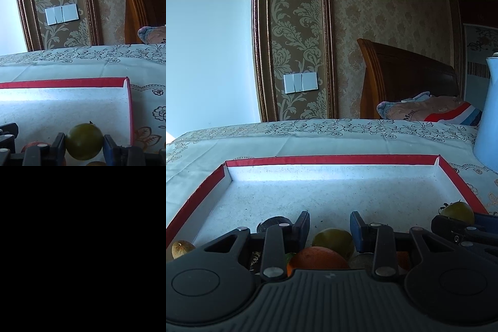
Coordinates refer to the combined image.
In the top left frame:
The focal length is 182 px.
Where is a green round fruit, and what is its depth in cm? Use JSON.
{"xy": [84, 145], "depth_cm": 12.9}
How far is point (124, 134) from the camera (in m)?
0.20
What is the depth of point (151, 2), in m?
1.02
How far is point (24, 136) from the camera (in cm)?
22.6
